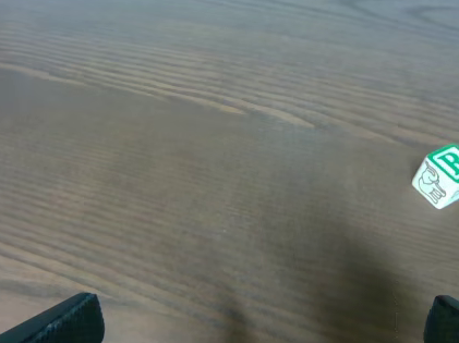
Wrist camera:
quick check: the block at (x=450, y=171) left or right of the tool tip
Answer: Right, I think.
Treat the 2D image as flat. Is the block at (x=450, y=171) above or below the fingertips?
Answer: In the 2D image, the block at (x=450, y=171) is above the fingertips.
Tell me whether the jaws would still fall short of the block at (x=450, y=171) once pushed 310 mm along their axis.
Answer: no
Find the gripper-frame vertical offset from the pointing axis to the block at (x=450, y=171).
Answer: Move 22 mm down.
